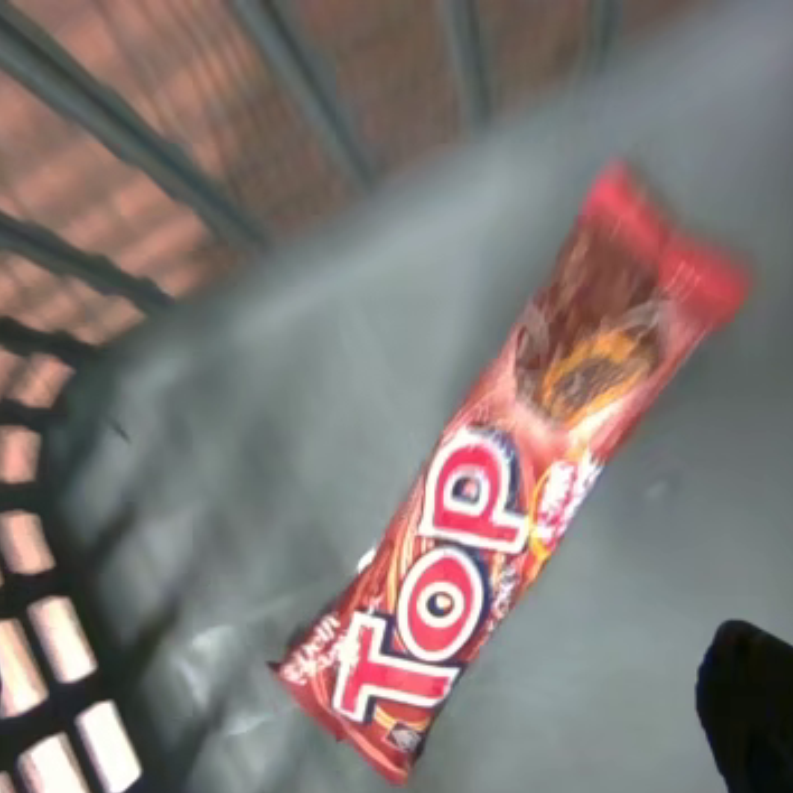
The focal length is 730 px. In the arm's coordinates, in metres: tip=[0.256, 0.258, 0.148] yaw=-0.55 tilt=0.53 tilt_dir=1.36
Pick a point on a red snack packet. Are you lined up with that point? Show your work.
Red snack packet: pixel (641, 292)
Going straight down, the gripper lands at: (417, 536)
Gap right in the image ≈ 0.063 m
Gap up in the image ≈ 0.070 m
Image right, in the arm's axes = (cos(yaw), sin(yaw)) = (cos(-0.55), sin(-0.55)) = (0.853, -0.523)
Image up, in the arm's axes = (-sin(yaw), cos(yaw)) = (0.523, 0.853)
Move = gap right * image right + gap up * image up = 0.063 * (0.853, -0.523) + 0.070 * (0.523, 0.853) = (0.090, 0.027) m
New position = tip + move = (0.256, 0.258) + (0.090, 0.027) = (0.346, 0.285) m
Distance to move = sqrt(0.090^2 + 0.027^2) = 0.094 m
Lined up (within 0.02 m)? 0.094 >= 0.02, so no
